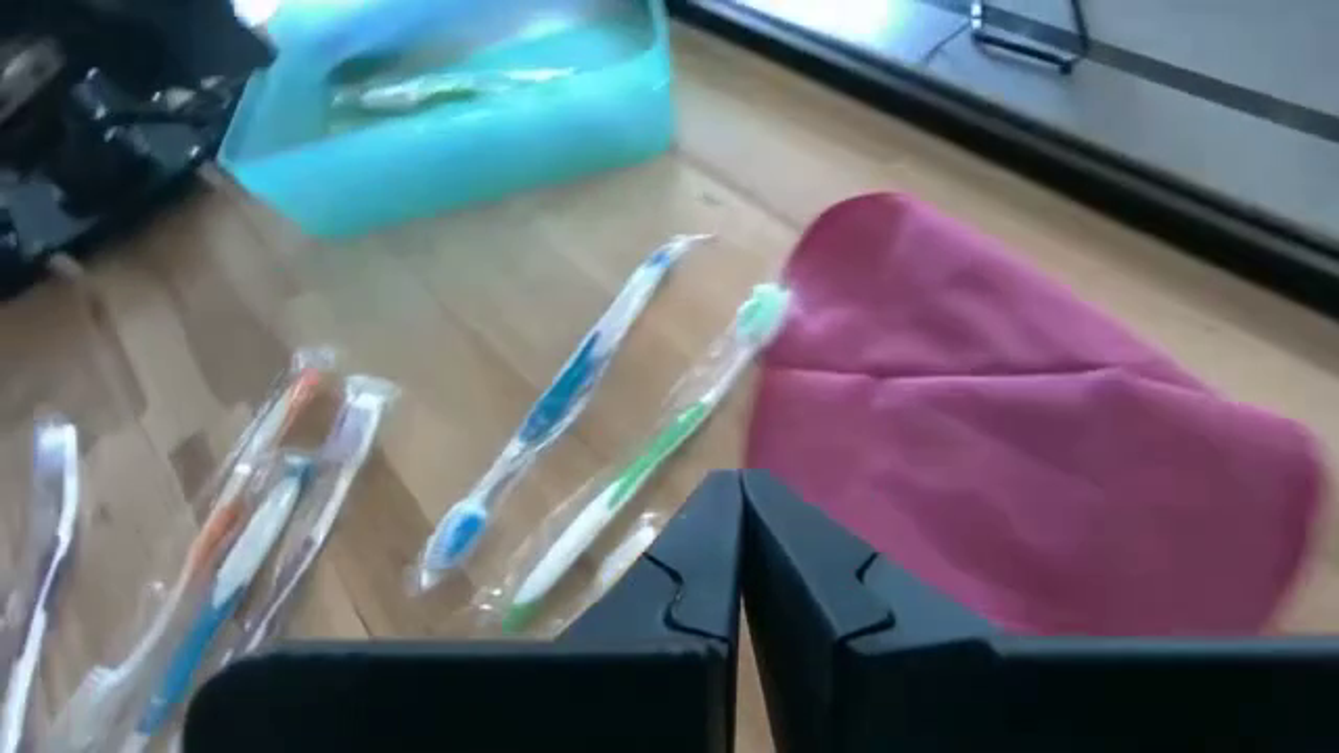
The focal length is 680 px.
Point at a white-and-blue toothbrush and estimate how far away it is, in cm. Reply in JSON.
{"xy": [463, 526], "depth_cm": 27.8}
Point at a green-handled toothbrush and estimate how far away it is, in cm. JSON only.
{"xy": [760, 316], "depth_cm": 30.5}
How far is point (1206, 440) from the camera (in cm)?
22.8
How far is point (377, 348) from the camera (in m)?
0.357
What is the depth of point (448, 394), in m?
0.332
